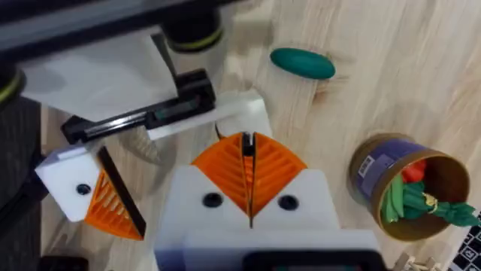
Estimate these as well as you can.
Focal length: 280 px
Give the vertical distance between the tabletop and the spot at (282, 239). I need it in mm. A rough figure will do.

316 millimeters

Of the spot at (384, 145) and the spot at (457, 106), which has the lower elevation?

the spot at (457, 106)

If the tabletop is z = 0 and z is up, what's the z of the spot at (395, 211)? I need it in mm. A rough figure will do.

97 millimeters

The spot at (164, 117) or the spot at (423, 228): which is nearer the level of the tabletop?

the spot at (423, 228)

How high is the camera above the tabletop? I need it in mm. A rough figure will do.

377 millimeters

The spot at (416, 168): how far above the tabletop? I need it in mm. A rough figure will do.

66 millimeters

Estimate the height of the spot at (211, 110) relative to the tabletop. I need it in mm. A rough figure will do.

194 millimeters

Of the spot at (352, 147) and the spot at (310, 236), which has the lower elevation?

the spot at (352, 147)

